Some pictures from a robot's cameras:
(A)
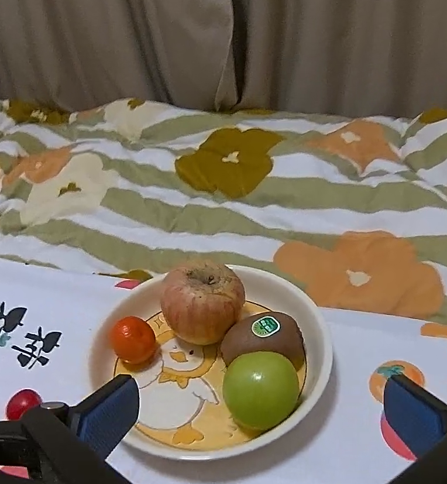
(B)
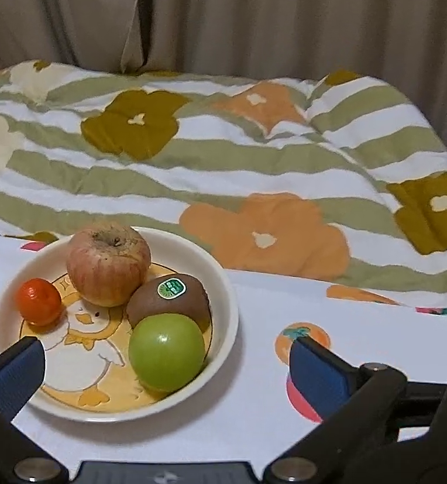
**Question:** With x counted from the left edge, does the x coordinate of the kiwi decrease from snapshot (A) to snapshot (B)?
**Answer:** Yes

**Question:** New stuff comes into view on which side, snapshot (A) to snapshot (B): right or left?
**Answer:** Right

